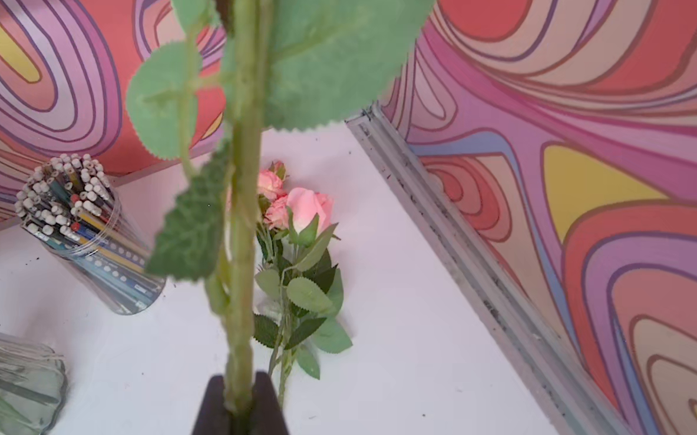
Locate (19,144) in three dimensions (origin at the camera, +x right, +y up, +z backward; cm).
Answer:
(-45.9, 9.2, -45.4)

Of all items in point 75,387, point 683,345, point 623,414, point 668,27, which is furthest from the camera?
point 623,414

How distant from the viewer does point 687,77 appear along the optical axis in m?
0.287

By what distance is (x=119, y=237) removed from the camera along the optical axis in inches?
14.21

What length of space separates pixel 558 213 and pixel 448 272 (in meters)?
0.123

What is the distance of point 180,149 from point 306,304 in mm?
325

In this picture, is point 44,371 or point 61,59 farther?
point 61,59

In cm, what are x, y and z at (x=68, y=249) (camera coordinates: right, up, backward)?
(-25.8, -3.0, -32.0)

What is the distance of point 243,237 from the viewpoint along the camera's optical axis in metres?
0.077

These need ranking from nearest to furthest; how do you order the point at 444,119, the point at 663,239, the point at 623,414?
the point at 663,239
the point at 623,414
the point at 444,119

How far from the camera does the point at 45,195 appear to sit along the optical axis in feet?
0.993

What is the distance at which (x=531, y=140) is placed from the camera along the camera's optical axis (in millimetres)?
420

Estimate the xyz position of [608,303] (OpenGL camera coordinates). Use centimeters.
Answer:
(21.1, -6.4, -41.7)

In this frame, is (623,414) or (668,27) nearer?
(668,27)

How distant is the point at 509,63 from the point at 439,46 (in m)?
0.109

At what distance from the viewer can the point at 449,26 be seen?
46.0 cm

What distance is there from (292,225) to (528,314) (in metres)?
0.282

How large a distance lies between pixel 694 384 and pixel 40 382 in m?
0.552

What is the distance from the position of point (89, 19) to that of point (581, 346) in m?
0.627

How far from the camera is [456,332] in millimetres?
464

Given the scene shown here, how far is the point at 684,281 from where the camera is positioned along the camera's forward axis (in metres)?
0.346

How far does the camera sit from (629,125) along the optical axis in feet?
1.085

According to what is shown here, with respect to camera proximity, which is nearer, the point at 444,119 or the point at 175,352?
the point at 175,352
